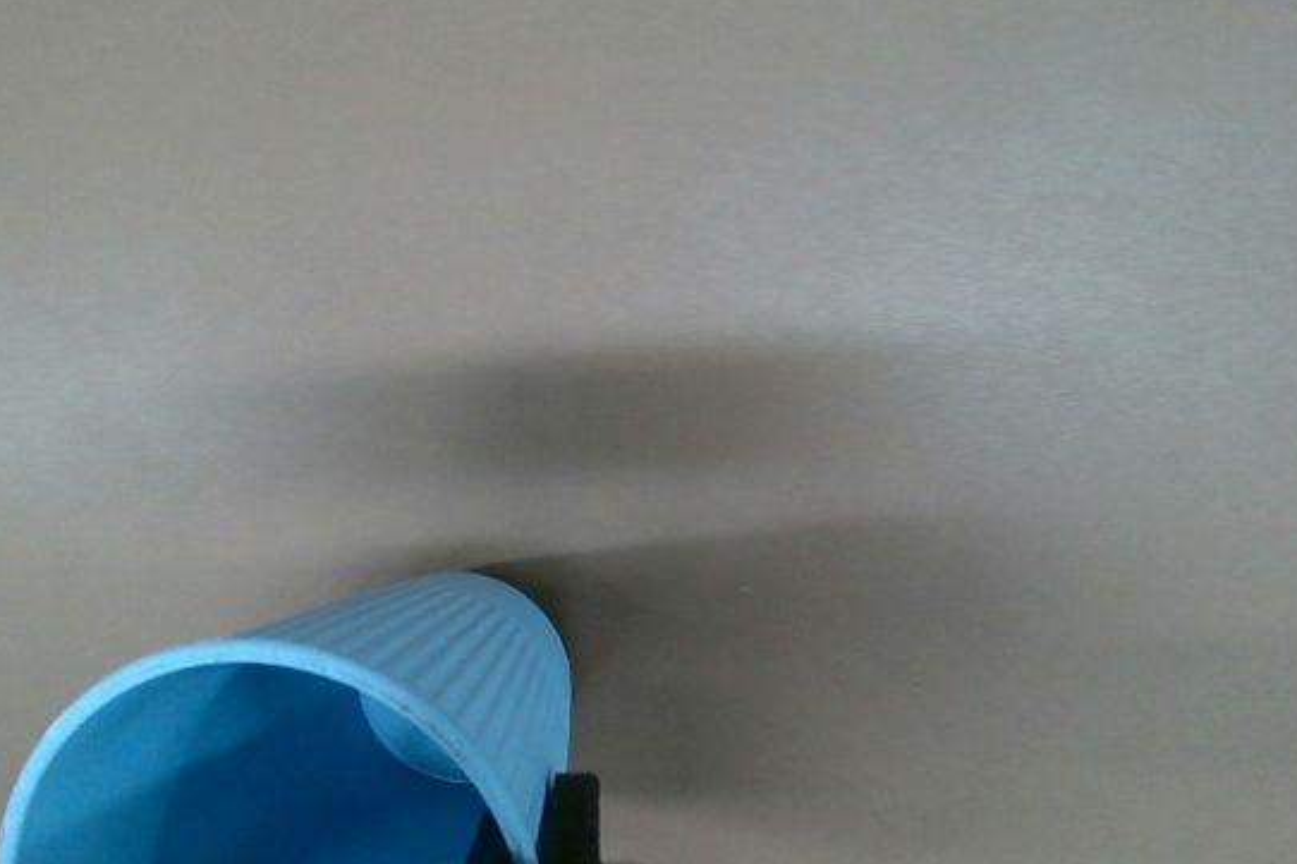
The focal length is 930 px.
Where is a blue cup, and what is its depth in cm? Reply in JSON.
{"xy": [321, 757], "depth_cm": 21.5}
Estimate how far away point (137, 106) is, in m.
0.246
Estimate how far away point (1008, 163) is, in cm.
20.5
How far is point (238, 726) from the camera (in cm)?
19.1
